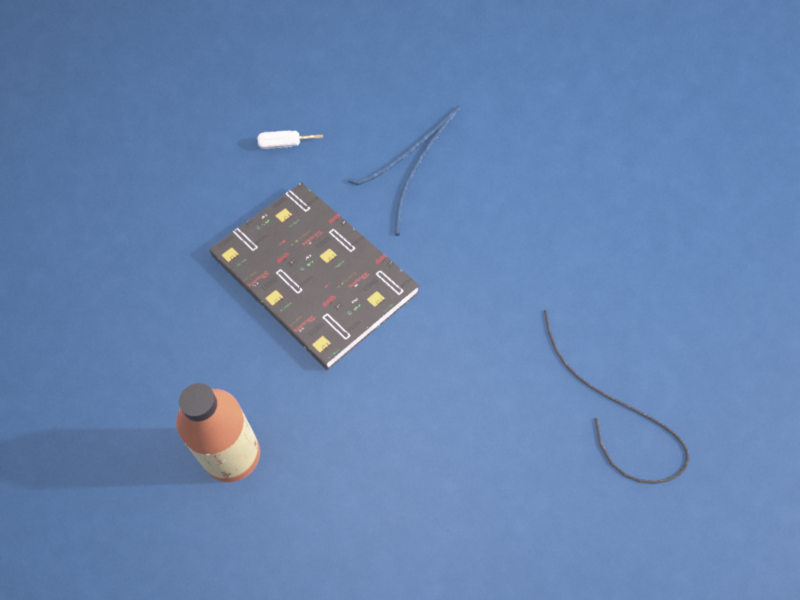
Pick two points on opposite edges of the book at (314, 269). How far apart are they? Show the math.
Real size ~ 14.3 cm
Edge pixels: (271, 314), (355, 229)
Apparent size = sqrt((355 - 271)**2 + (314 - 229)**2) = 120 px
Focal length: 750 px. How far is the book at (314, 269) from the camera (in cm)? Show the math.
Distance from the camera = focal length * real size / apparent size = 750 * 14.3 / 120 = 89.4 cm
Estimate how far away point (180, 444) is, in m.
0.77
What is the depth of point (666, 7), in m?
1.09
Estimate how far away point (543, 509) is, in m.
0.73
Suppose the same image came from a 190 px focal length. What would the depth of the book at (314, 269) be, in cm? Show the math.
Distance from the camera = focal length * real size / apparent size = 190 * 14.3 / 120 = 22.6 cm
